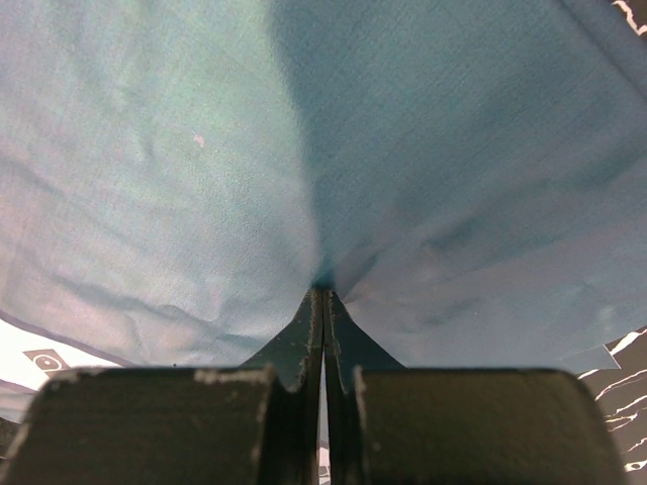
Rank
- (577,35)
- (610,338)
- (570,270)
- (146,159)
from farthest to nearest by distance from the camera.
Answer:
(610,338) > (570,270) > (146,159) > (577,35)

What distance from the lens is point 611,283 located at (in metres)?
0.142

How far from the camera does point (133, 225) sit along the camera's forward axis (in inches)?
5.26

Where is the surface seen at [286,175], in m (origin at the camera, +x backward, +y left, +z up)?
(-0.120, 0.012, 0.022)

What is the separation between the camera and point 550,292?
0.146 metres

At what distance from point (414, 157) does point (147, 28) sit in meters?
0.077

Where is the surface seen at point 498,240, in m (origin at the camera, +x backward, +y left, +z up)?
(-0.132, -0.057, 0.002)

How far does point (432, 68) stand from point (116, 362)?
179 mm

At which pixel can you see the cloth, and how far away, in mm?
[203,152], 116 mm

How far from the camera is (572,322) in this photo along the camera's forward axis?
0.513 feet

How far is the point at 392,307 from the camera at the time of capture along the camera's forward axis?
15.4 centimetres

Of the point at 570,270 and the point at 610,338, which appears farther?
the point at 610,338

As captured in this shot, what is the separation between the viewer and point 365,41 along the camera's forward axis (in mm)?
96

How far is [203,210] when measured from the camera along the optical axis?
12.9 cm

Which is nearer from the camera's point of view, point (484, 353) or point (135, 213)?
point (135, 213)

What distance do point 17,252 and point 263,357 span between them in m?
0.117

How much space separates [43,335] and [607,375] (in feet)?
0.833

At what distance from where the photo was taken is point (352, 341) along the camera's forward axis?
9.4 centimetres
